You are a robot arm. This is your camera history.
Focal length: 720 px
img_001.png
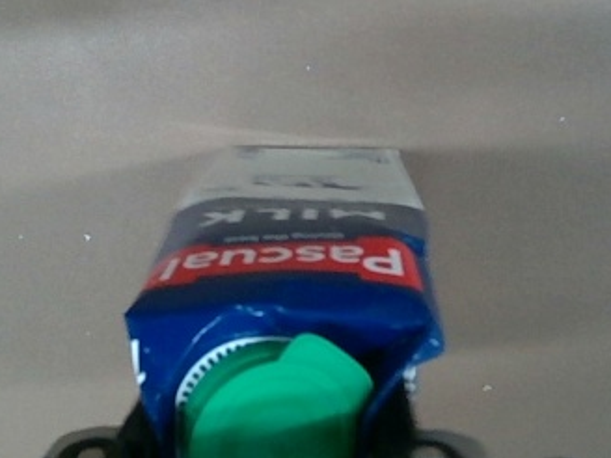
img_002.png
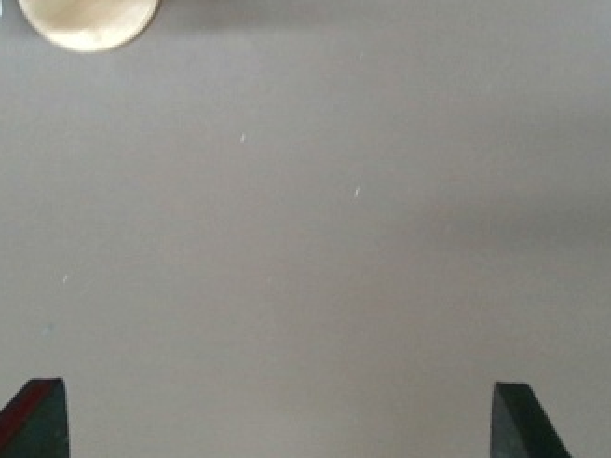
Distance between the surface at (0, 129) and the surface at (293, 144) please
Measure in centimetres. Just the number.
26.0
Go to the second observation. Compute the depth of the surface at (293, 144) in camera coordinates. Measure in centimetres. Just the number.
62.6
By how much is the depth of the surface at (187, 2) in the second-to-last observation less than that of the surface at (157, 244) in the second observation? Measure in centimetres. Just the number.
35.9
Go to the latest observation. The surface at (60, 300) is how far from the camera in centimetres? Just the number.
67.5
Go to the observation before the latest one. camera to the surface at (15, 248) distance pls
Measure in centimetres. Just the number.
33.1
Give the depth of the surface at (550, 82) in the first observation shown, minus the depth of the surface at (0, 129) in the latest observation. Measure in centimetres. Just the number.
-33.6
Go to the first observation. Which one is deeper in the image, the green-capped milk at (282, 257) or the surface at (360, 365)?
green-capped milk at (282, 257)
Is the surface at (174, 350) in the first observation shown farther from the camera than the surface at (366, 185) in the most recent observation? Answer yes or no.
no
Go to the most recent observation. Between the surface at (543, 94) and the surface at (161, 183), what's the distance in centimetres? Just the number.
34.1
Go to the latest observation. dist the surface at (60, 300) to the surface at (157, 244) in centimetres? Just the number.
10.6
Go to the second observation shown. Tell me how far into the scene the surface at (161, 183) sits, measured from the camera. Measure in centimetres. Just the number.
64.2
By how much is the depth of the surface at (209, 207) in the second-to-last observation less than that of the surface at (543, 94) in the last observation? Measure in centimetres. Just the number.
40.8
